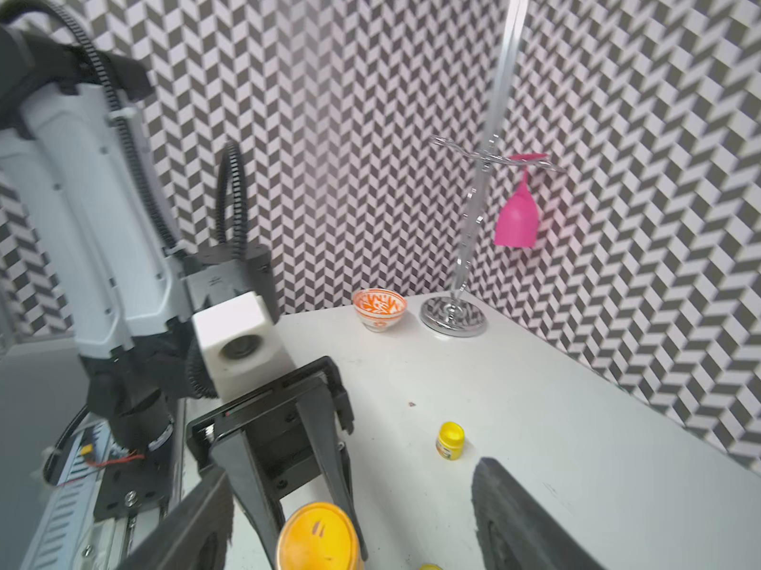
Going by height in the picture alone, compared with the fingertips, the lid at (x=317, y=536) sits lower.
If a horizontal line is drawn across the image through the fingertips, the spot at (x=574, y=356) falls above it.
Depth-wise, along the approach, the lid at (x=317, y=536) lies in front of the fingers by 12 mm.
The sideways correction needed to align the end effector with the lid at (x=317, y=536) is 8 mm to the left.
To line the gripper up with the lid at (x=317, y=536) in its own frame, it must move 50 mm down.
